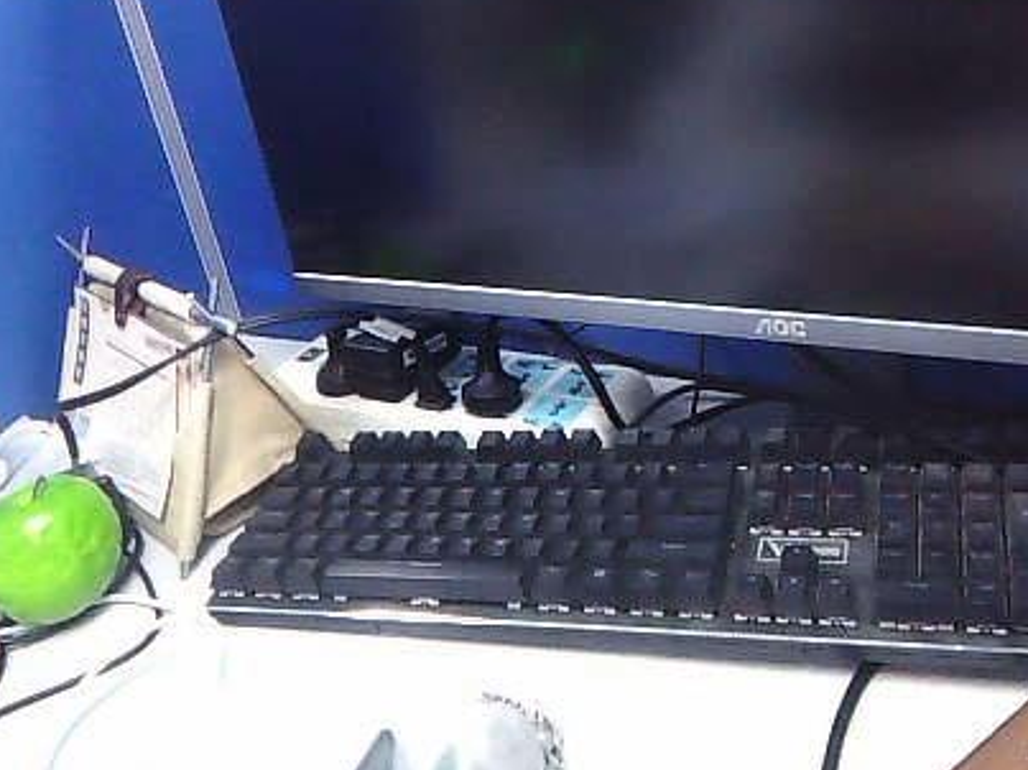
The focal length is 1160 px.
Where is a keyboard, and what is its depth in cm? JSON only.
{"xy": [827, 546], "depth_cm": 55.8}
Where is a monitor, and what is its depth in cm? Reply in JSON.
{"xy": [845, 11], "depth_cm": 46.3}
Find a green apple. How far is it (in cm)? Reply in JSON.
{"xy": [47, 546], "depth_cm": 63.8}
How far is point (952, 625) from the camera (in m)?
0.501
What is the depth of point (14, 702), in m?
0.620
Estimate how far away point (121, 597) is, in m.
0.685
